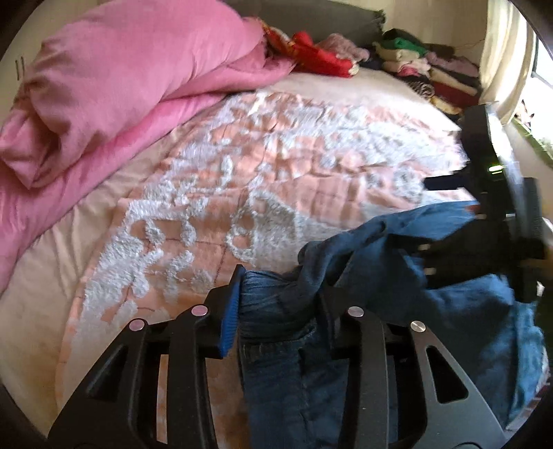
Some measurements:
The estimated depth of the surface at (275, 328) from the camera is 5 inches.
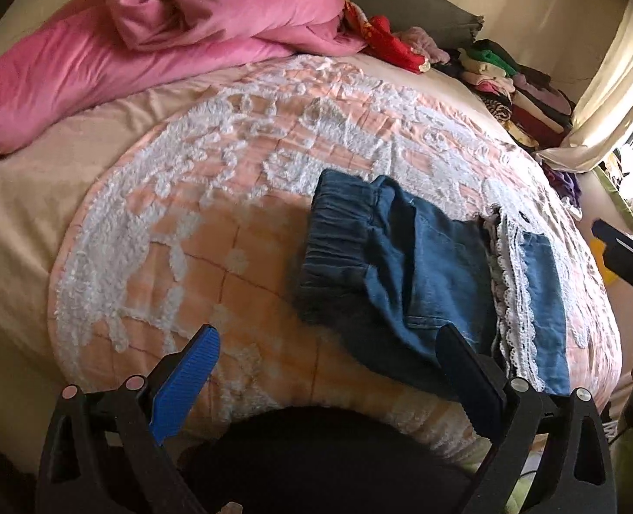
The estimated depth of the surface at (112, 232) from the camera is 6 inches.
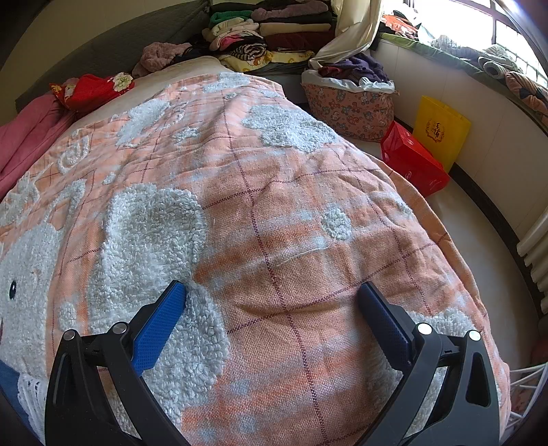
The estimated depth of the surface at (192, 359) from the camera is 3 inches.
